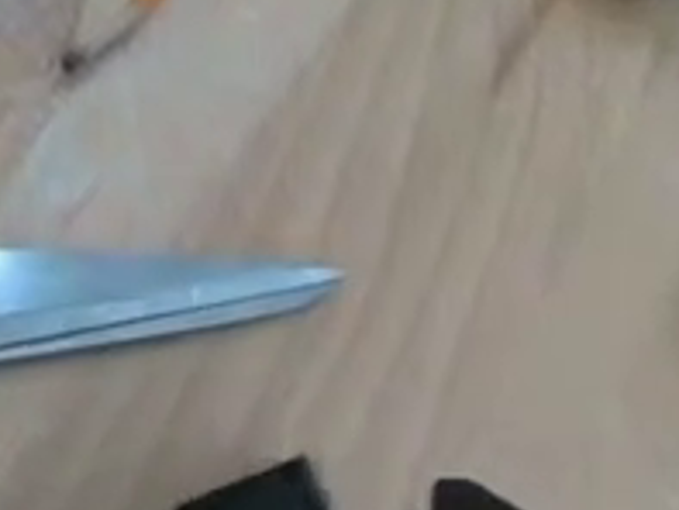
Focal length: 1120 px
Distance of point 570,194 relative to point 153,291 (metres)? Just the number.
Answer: 0.069
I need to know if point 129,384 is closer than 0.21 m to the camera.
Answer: Yep.
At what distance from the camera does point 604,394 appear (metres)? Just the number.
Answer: 0.161
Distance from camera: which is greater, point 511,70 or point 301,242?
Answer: point 511,70
